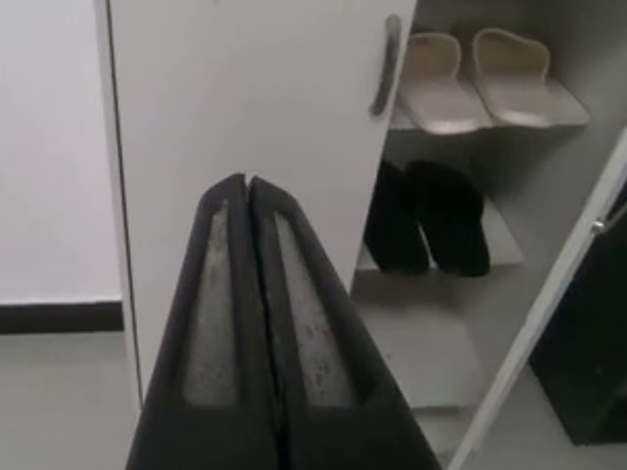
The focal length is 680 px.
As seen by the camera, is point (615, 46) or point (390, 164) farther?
point (390, 164)

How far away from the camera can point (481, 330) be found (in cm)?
95.2

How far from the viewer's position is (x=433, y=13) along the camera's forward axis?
0.818m

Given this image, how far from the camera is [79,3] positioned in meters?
0.701

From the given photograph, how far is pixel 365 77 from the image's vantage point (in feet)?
1.804

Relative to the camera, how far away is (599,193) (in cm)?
69.1

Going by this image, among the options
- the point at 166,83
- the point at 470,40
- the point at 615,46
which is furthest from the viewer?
the point at 470,40

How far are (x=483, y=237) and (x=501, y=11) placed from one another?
264 millimetres

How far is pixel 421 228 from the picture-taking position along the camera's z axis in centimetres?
85.5

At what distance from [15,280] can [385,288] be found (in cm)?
55.6

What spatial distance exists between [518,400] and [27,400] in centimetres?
74.3

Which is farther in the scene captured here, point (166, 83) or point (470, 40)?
point (470, 40)

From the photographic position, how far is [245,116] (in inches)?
21.46

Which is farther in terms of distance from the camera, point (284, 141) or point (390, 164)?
point (390, 164)

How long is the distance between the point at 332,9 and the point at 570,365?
2.350 ft

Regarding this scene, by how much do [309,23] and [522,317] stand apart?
1.569 ft

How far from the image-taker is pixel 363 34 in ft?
1.714

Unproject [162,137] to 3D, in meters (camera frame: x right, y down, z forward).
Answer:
(-0.122, -0.078, 0.538)

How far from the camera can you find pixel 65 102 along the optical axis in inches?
30.90

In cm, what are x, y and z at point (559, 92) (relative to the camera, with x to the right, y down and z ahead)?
(24.6, -14.6, 74.6)

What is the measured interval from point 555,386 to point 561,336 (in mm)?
76

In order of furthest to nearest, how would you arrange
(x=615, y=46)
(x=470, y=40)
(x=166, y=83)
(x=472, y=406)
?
1. (x=472, y=406)
2. (x=470, y=40)
3. (x=615, y=46)
4. (x=166, y=83)

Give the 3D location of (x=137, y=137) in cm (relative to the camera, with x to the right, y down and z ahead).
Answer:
(-14.1, -7.8, 53.1)
